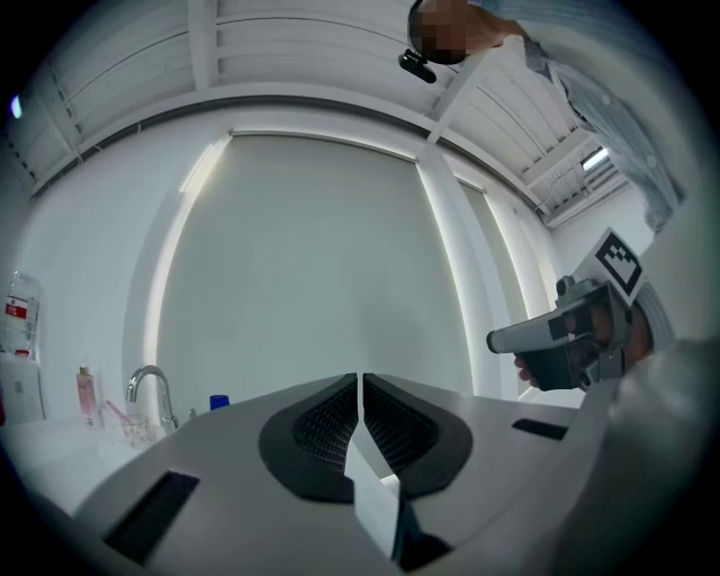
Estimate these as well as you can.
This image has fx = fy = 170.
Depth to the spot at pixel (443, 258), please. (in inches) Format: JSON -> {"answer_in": 40.9}
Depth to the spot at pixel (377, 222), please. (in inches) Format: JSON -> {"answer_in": 37.1}
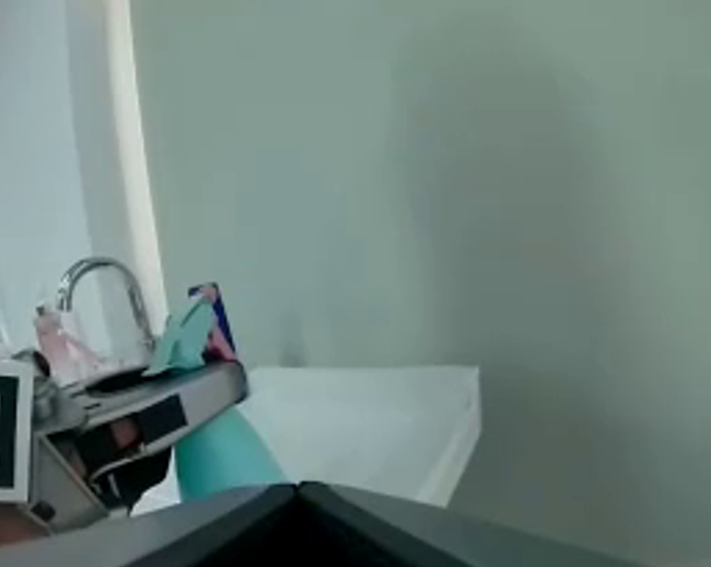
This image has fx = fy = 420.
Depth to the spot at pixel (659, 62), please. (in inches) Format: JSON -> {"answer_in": 17.6}
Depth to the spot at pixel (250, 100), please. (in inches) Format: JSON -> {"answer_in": 29.9}
